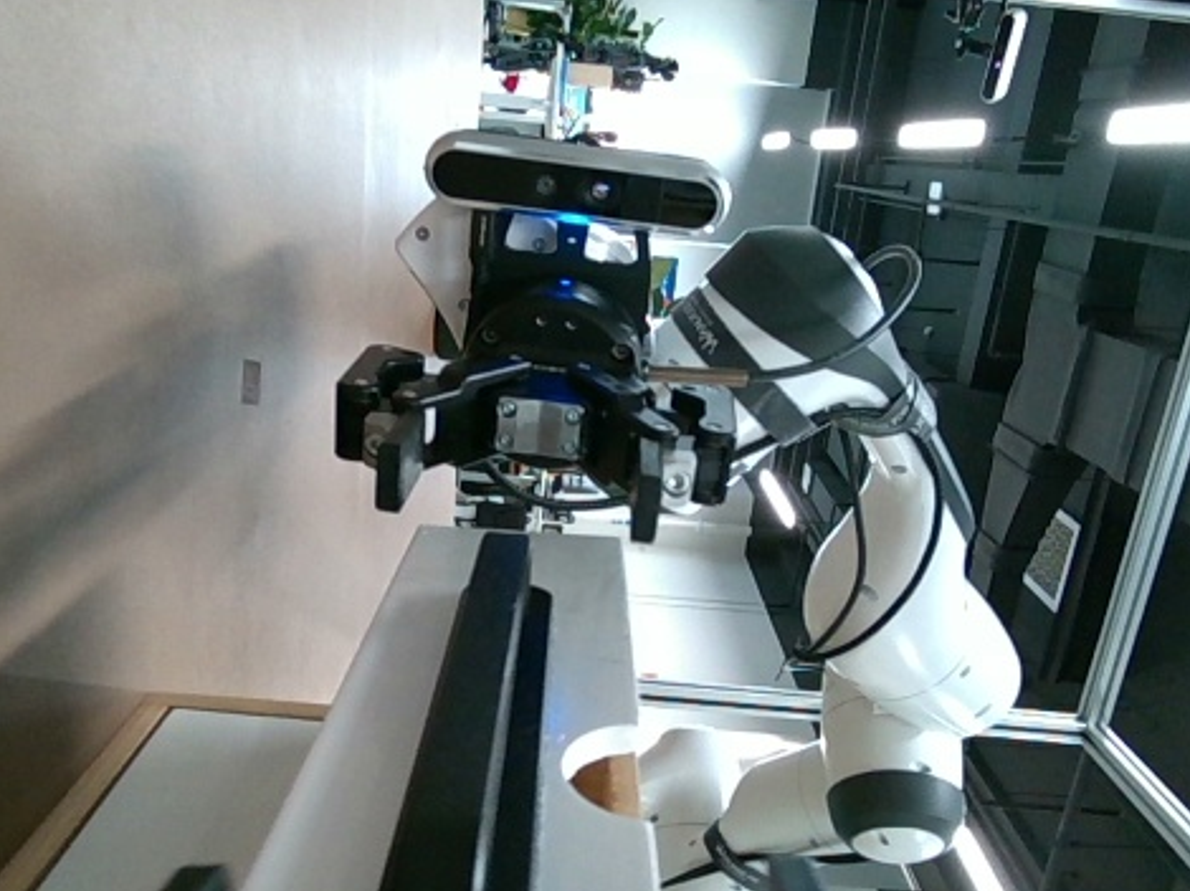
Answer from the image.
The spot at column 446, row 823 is 15.3 centimeters above the work surface.
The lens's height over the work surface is 16.5 centimeters.
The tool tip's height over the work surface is 16.3 centimeters.
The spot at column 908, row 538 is 38.9 centimeters above the work surface.
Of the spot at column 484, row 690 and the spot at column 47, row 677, the spot at column 484, row 690 is higher.
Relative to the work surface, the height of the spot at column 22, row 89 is 0.0 centimeters.
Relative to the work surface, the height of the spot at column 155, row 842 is 4.1 centimeters.
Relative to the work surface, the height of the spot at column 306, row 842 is 12.3 centimeters.
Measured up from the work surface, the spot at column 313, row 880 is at 12.7 centimeters.
